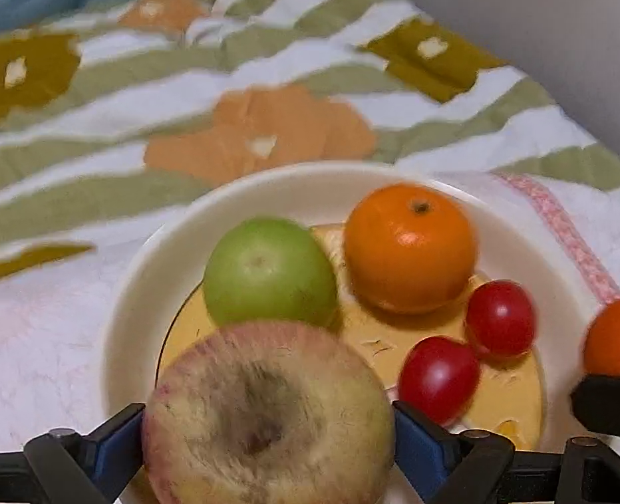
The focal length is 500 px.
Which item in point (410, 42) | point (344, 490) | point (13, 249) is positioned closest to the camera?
point (344, 490)

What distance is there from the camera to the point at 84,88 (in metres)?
0.642

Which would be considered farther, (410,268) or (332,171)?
(332,171)

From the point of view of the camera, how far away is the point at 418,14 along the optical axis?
852 millimetres

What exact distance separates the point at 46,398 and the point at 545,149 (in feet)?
1.910

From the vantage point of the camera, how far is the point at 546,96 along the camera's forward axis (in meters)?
0.619

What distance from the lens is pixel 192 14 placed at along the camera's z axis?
2.945ft

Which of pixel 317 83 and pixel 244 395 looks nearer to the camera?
pixel 244 395

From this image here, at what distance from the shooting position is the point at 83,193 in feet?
1.729

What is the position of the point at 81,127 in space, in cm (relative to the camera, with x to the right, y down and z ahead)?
(-31.0, -17.7, 61.9)

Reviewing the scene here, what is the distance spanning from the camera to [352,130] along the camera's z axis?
60.7 cm

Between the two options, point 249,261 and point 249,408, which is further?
point 249,261

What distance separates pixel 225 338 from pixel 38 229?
1.540 ft

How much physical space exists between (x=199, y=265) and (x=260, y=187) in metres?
0.046

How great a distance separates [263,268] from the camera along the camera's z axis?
176 millimetres

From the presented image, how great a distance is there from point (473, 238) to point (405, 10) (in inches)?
31.22

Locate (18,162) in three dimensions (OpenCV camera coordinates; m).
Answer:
(-0.383, -0.128, 0.574)

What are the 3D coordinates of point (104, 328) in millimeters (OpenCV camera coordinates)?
(-76, 28, 172)

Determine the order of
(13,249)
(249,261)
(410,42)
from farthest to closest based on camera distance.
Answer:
(410,42) → (13,249) → (249,261)

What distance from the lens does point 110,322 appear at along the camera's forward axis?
0.573 feet

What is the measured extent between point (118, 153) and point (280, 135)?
20.3cm

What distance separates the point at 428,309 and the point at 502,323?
0.104 ft

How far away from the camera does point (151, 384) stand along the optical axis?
18.2 centimetres
